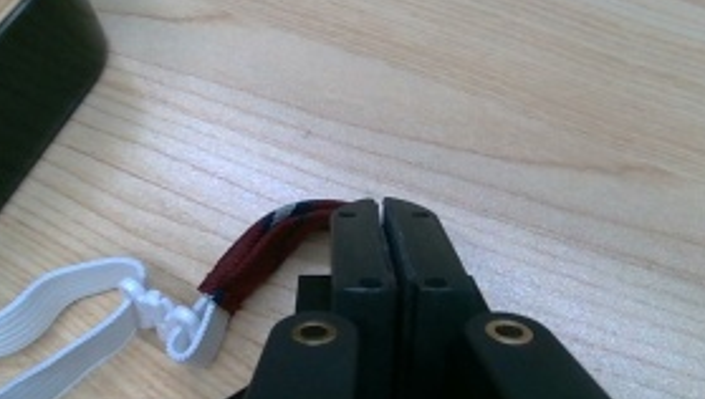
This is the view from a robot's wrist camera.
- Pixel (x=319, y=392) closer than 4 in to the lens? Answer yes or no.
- yes
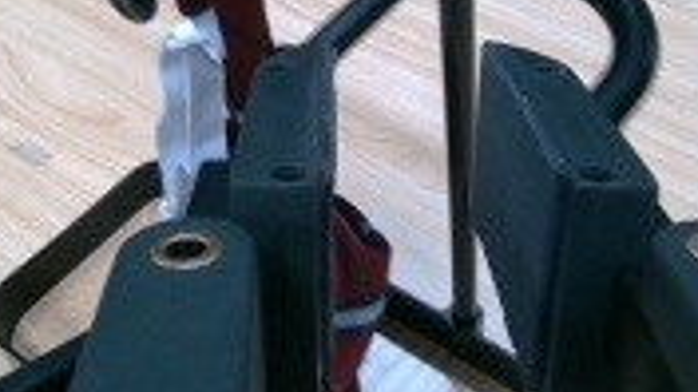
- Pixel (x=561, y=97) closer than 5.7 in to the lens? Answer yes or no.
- yes
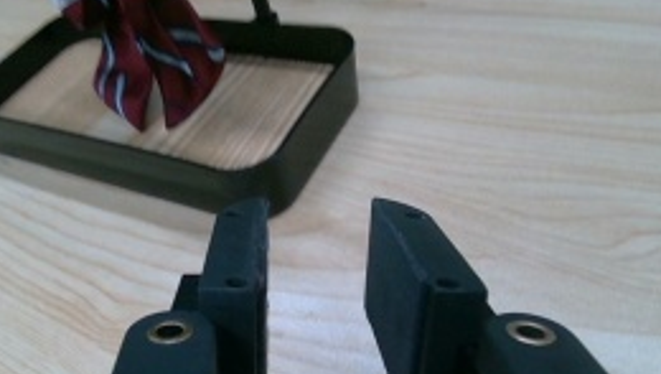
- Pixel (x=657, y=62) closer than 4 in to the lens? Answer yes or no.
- no
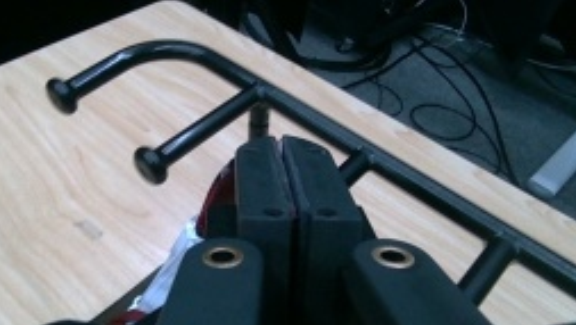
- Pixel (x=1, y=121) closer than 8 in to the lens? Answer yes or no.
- no
